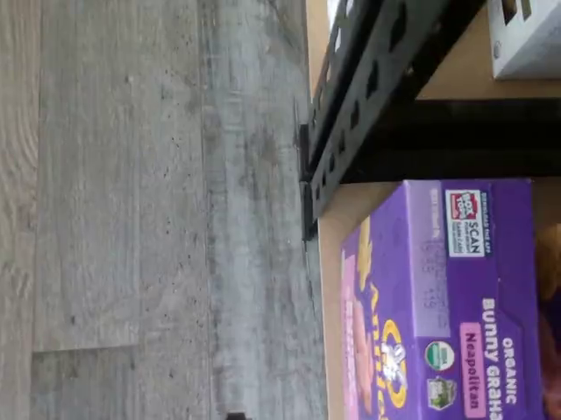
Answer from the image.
**Question:** Range to the spot at (56, 195), in inches? Number only.
**Answer:** 18.0

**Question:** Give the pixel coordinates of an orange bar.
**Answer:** no orange bar in view

**Question:** depth of the spot at (115, 375)
I need it in inches. Number only.
**Answer:** 17.0

**Question:** Find the wood floor. Give the pixel, then the depth in inches.
**Answer:** (132, 211), 18.1 in

